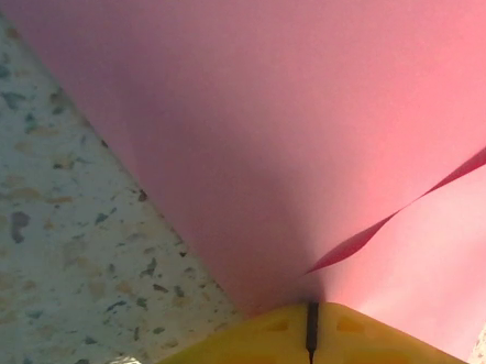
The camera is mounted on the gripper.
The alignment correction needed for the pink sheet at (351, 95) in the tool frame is 0.7 cm right and 5.0 cm up.
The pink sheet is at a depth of 7.4 cm.
